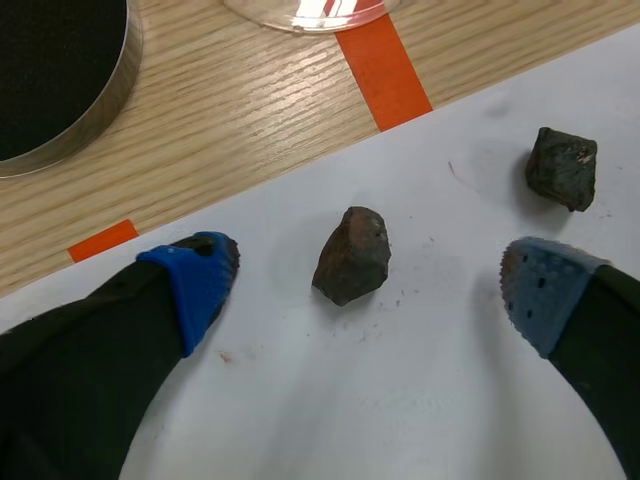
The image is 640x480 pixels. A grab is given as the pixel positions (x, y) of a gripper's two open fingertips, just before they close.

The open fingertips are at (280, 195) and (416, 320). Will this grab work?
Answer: Yes

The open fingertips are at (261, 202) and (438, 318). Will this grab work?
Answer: Yes

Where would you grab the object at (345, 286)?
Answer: [[293, 224], [412, 292]]

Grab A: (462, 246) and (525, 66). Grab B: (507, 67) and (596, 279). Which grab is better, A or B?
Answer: B

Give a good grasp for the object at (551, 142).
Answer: [[489, 183], [598, 168]]

